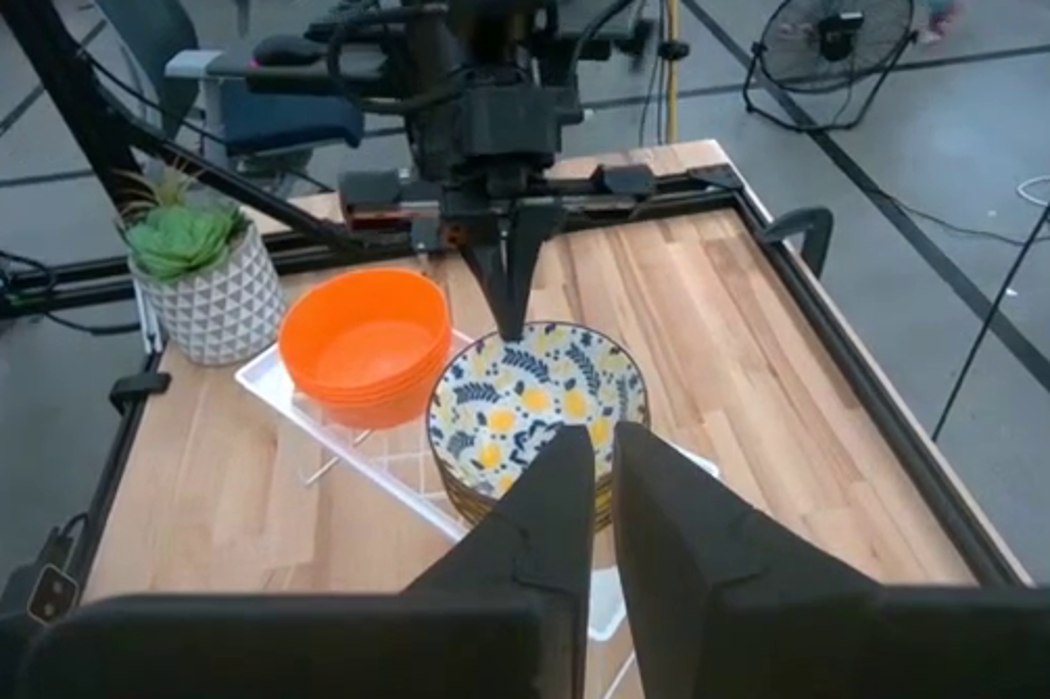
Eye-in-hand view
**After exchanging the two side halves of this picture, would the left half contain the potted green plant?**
No.

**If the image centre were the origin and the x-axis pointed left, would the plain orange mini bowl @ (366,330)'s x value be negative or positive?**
Positive.

